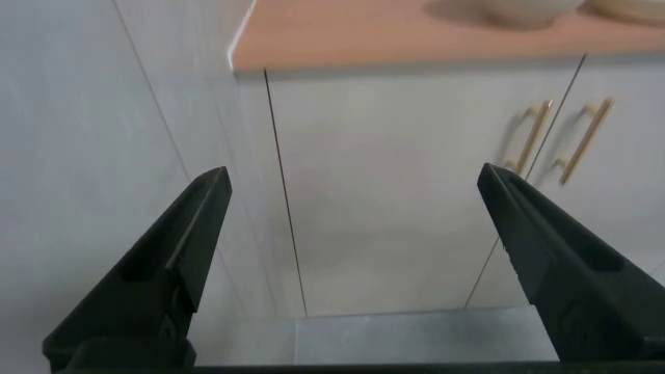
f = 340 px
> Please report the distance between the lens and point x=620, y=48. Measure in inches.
~13.0 in
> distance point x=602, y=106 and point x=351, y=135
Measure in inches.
~11.7 in
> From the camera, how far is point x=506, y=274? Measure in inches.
~24.7 in
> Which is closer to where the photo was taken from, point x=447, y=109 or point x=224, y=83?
point x=224, y=83
